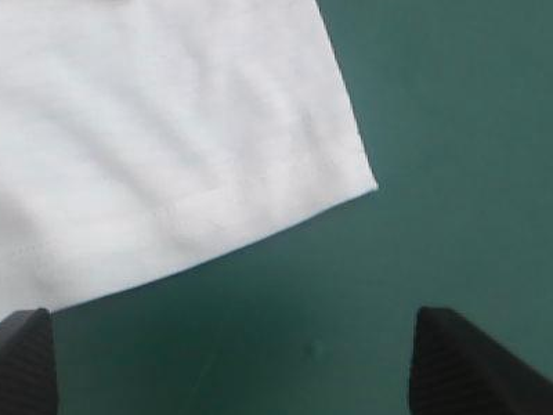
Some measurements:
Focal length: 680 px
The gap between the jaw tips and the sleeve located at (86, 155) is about 134 mm.
